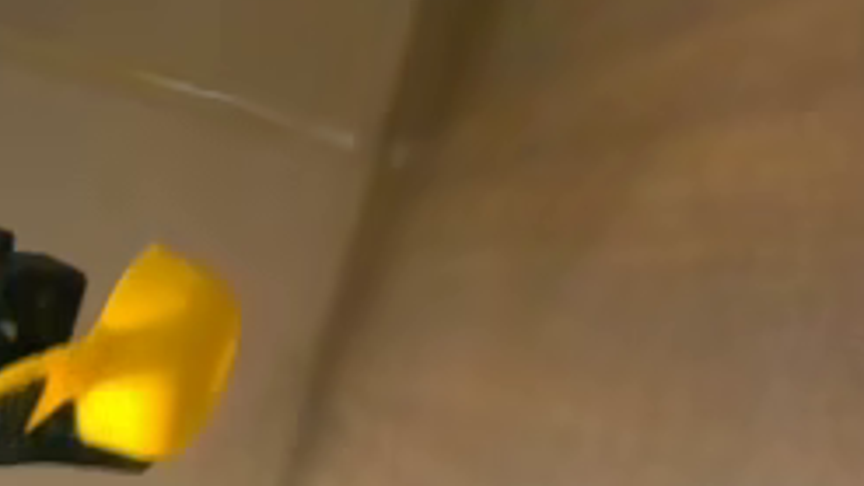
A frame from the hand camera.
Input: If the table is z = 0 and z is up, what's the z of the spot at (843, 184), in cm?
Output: Measured up from the table, the spot at (843, 184) is at 0.0 cm.
